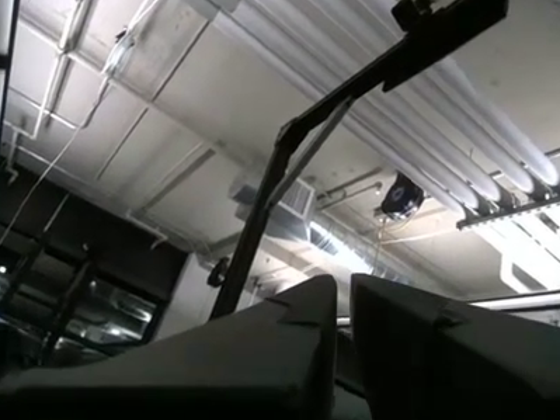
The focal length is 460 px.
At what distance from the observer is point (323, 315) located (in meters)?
0.079

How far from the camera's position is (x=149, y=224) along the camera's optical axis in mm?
5055

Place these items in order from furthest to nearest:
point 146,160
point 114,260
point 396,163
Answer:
1. point 114,260
2. point 146,160
3. point 396,163

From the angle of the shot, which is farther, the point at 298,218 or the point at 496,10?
the point at 298,218

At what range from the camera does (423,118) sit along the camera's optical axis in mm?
2198

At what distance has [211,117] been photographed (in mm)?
3278

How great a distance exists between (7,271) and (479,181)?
4.178 metres

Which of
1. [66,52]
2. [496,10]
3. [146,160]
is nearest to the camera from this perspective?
[496,10]

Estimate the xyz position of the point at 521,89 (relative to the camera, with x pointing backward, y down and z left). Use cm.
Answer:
(-210.0, -57.3, -114.6)

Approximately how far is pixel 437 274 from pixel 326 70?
2476 mm

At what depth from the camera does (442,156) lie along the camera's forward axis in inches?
90.34

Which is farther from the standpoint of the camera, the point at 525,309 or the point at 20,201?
the point at 20,201

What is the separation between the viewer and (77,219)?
4.860m

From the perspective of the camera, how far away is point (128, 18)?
2707mm

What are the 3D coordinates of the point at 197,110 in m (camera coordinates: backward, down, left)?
(-3.257, -0.703, 0.582)

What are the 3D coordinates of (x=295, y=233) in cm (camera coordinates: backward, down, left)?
(-351.5, 18.6, -12.3)

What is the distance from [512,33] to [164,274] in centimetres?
420.1

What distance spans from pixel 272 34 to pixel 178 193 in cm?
260.5

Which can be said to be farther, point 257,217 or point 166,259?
point 166,259

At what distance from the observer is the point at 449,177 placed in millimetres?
2403

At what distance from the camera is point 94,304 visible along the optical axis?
183.03 inches

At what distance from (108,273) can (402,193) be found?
3.246 m

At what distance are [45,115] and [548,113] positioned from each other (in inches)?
144.28
